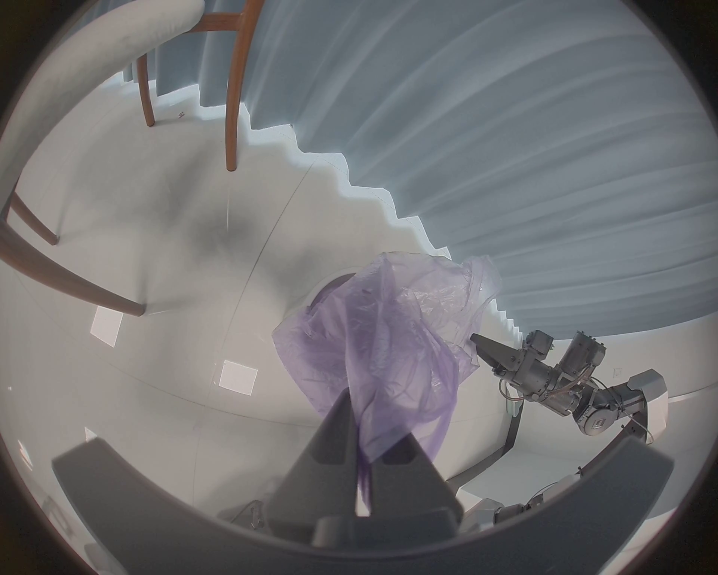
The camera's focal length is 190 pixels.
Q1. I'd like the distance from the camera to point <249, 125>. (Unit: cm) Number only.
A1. 44.3

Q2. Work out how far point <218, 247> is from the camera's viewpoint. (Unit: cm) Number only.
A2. 39.4

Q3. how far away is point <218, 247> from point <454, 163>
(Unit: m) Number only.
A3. 0.667

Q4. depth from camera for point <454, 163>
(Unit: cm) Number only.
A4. 46.8

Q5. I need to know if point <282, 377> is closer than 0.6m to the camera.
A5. yes

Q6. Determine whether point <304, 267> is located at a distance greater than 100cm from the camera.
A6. no

